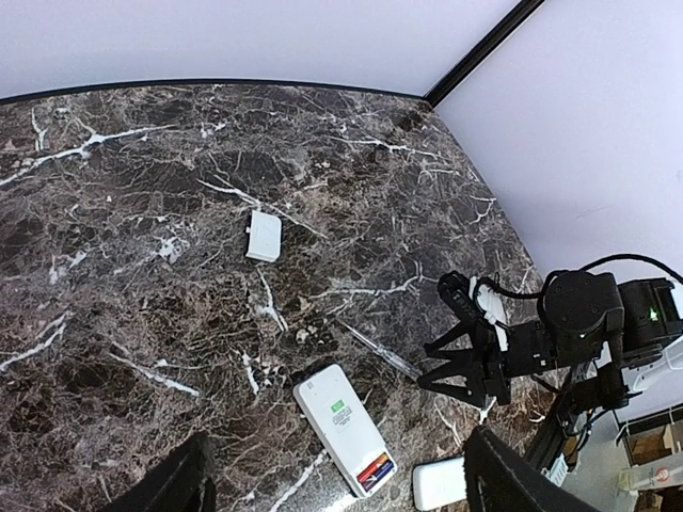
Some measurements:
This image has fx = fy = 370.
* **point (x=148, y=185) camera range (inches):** 13.8
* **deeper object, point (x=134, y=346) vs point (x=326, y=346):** point (x=326, y=346)
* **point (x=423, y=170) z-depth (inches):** 25.6
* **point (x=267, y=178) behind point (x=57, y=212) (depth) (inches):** 6.3
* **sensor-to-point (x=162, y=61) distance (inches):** 16.5
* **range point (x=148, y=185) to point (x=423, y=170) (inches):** 18.8
